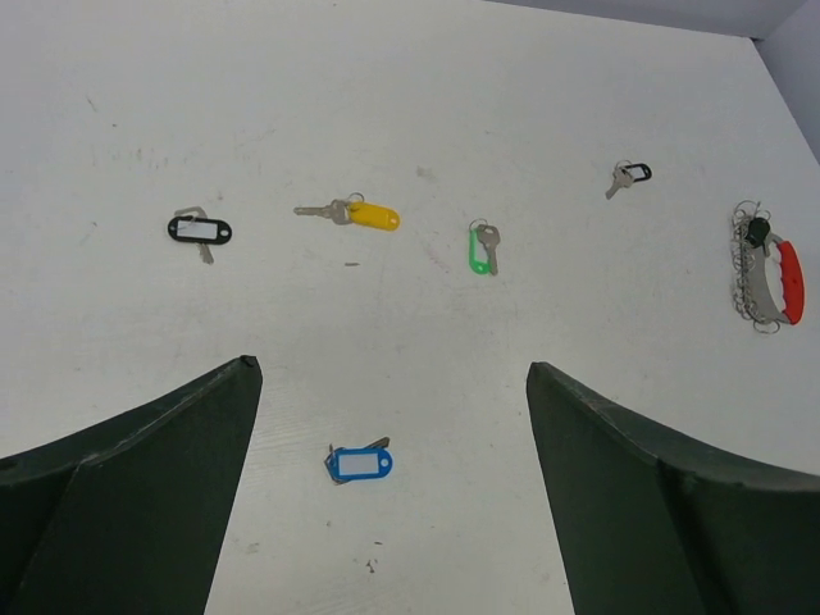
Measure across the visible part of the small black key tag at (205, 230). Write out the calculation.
Real size ≈ 4.7 cm
Endpoints: (168, 227), (230, 232)
Size in pixels = √((230 - 168)² + (232 - 227)²) = 62 px
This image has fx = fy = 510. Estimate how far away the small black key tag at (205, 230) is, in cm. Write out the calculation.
Depth = focal length × real size / size in pixels = 510 × 4.7 / 62 = 38.7 cm
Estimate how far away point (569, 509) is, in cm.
11.1
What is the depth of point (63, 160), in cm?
39.4
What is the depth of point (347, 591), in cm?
34.5
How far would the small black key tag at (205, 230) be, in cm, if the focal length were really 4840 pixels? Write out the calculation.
Depth = focal length × real size / size in pixels = 4840 × 4.7 / 62 = 366.9 cm
